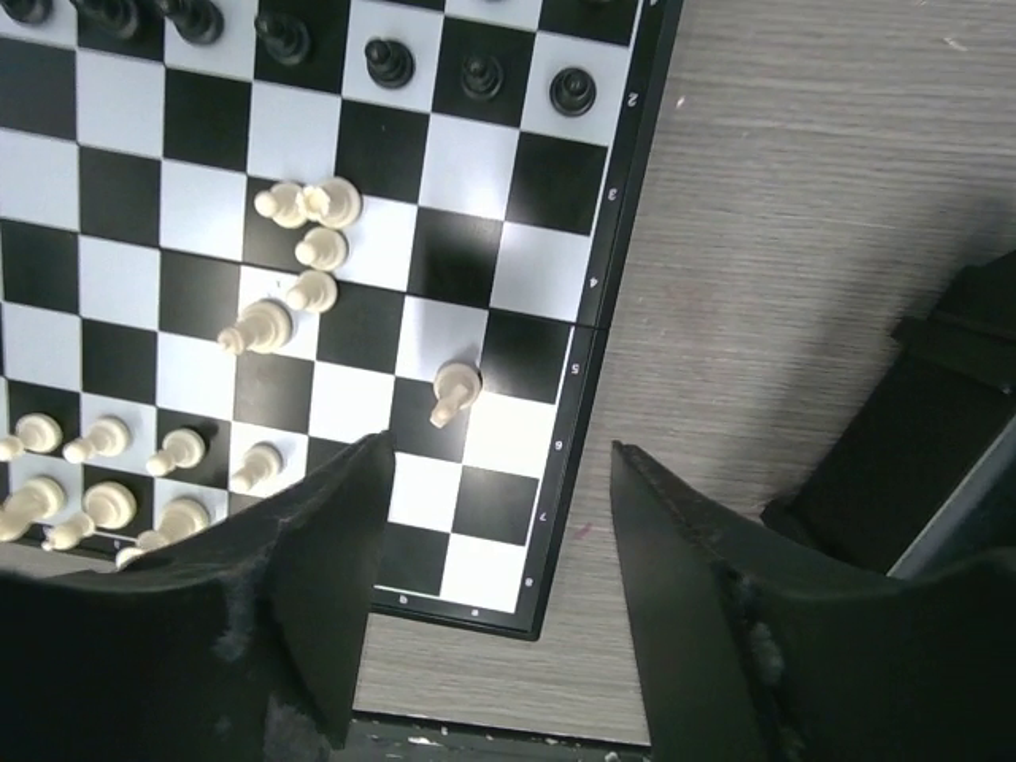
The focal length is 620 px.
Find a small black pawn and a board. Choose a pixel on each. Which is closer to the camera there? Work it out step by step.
Small black pawn: pixel (389, 59), depth ~ 19.8 cm
Board: pixel (143, 143), depth ~ 22.1 cm
Comparison: 19.8 < 22.1
Answer: small black pawn
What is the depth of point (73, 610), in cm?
4.5
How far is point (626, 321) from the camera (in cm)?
24.7
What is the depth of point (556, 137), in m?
0.215
